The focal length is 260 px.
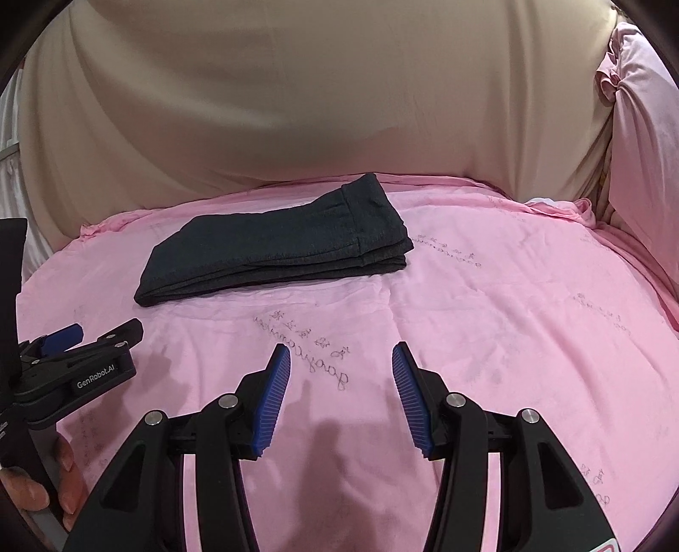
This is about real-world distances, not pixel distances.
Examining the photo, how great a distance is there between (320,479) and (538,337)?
0.681 ft

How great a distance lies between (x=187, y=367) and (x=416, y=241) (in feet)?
0.913

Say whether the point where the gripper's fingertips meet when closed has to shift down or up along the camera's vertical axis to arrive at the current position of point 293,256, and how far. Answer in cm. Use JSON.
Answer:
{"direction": "up", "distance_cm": 6.3}

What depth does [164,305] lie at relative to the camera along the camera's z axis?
0.223m

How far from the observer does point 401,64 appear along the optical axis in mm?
286

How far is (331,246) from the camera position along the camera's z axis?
250 millimetres

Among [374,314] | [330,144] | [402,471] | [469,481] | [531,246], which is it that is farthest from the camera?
[330,144]

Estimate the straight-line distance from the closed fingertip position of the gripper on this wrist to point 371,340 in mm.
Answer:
71

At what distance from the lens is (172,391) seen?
0.502 ft

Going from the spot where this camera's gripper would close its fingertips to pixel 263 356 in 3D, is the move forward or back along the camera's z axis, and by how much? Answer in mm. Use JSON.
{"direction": "forward", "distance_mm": 54}

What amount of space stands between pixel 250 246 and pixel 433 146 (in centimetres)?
35.3

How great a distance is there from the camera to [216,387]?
0.160 metres

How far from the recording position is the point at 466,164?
1.361 feet

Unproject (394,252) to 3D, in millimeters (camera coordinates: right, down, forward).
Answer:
(52, -31, 253)

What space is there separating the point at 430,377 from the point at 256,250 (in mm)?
208

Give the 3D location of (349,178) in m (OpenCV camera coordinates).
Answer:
(0.017, -0.197, 0.458)

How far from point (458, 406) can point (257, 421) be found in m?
0.064

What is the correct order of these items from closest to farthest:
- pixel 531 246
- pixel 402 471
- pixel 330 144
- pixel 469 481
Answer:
1. pixel 469 481
2. pixel 402 471
3. pixel 531 246
4. pixel 330 144

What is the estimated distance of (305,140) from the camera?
15.38 inches

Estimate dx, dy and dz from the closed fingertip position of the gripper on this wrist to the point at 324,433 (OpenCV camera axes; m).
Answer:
(-0.011, 0.053, 0.010)

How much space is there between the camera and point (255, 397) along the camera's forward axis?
0.082 meters

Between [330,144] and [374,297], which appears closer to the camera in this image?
[374,297]

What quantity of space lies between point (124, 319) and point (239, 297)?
0.137m

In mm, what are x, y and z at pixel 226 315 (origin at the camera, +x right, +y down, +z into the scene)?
(-101, 27, 215)

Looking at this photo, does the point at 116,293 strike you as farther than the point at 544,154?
No

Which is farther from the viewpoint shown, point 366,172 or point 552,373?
point 366,172

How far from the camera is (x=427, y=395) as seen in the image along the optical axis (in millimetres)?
82
